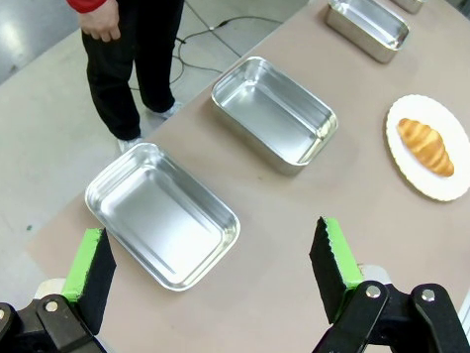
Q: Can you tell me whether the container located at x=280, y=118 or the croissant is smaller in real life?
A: the croissant
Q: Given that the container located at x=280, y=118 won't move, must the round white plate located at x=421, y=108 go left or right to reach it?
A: left
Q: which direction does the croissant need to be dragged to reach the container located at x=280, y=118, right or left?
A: left
